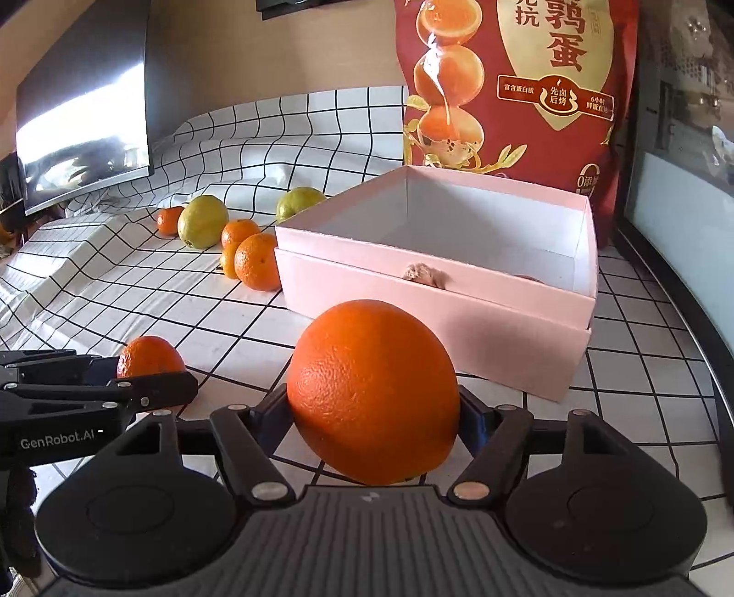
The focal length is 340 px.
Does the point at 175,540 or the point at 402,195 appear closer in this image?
the point at 175,540

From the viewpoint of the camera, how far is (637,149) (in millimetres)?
252

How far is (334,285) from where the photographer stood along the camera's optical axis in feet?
0.685

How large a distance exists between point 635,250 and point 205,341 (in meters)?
0.396

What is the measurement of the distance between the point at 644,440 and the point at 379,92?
0.461m

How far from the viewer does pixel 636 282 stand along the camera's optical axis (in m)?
0.260

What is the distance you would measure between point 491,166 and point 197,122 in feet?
1.603

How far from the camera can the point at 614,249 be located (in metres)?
0.315

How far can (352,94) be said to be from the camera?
1.306 ft

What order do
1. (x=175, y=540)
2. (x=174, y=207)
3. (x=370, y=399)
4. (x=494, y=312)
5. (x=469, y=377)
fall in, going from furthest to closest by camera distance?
1. (x=174, y=207)
2. (x=469, y=377)
3. (x=494, y=312)
4. (x=370, y=399)
5. (x=175, y=540)

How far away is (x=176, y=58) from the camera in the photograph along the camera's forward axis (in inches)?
16.18

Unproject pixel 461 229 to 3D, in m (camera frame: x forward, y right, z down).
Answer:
(0.338, 0.092, -0.086)

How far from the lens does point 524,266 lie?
283 millimetres

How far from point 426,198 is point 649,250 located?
0.235 m

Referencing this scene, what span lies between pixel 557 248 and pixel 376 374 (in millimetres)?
277

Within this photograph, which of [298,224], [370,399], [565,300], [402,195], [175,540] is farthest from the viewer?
[402,195]

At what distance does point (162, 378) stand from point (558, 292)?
200 millimetres

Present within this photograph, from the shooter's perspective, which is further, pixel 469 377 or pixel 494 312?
pixel 469 377

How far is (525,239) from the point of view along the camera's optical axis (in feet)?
1.009

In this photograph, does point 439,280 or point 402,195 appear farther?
point 402,195

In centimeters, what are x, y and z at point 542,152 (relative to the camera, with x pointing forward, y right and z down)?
(27.0, 16.1, -15.2)

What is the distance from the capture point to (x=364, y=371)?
0.328 ft

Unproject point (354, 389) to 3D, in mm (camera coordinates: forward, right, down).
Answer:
(99, -5, 22)
